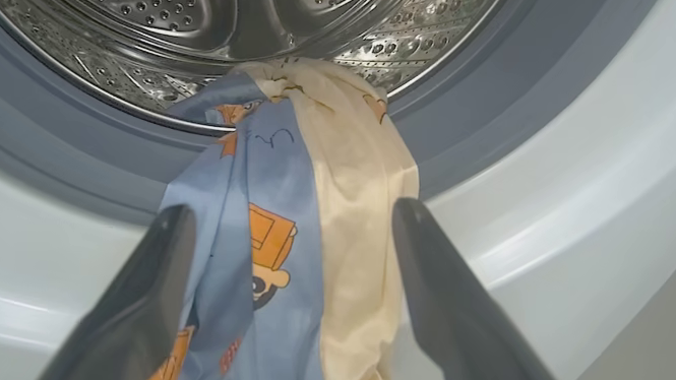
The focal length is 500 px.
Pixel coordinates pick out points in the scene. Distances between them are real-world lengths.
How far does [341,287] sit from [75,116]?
155mm

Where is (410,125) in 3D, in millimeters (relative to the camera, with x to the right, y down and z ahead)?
(40, -36, 284)

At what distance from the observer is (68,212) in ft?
0.71

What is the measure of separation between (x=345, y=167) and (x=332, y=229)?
0.103ft

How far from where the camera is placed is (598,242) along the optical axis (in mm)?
307

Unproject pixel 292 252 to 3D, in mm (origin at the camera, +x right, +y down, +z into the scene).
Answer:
(-21, 28, 233)

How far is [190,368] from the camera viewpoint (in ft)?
0.77

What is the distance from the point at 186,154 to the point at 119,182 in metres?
0.05

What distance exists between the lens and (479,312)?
0.07 m

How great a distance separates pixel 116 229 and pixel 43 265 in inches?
1.60

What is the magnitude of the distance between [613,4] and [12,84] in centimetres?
26.1

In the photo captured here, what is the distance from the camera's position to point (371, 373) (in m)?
0.27

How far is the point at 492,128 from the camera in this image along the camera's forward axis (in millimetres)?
251

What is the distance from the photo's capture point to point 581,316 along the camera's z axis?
369mm

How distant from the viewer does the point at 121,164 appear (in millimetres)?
234

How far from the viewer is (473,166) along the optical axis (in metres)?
0.26

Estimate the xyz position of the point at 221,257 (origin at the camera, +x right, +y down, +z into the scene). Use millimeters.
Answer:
(-53, 30, 228)
